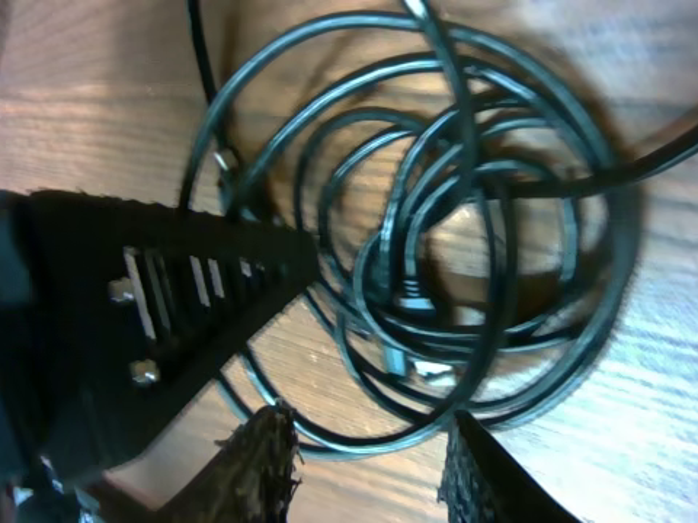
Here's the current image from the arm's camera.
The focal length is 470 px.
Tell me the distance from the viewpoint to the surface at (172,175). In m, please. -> 0.218 meters
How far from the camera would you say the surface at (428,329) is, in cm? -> 15.7 centimeters
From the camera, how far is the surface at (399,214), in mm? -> 145 millimeters
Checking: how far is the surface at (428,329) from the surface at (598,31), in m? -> 0.097 meters
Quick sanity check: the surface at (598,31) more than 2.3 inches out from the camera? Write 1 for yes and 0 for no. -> 1
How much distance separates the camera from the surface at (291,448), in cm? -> 9.3 centimeters
